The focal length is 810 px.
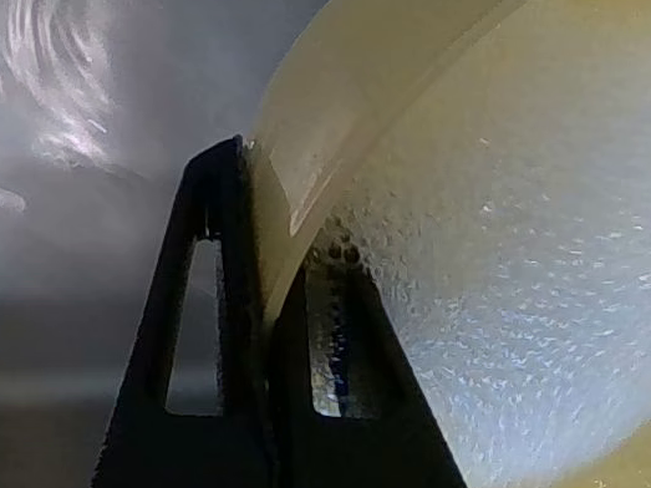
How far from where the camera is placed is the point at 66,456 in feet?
1.134

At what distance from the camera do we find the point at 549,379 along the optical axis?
16.4 cm

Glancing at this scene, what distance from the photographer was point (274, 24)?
0.335 meters

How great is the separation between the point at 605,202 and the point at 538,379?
0.115 ft

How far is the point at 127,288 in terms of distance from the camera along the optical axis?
1.184 ft

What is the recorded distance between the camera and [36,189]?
1.036ft

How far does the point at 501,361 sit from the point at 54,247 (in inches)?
8.93

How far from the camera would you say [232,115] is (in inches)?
13.62

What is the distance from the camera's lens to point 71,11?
0.291 m

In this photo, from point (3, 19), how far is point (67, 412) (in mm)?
182

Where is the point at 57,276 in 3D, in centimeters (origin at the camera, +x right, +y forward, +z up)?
(-11.7, 34.0, -1.5)

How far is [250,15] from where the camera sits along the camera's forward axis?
32.8cm

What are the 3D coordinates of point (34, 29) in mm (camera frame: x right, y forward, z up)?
(-109, 286, 81)

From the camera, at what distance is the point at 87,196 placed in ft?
1.080

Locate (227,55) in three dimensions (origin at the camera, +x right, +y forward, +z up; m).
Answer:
(-0.041, 0.331, 0.079)
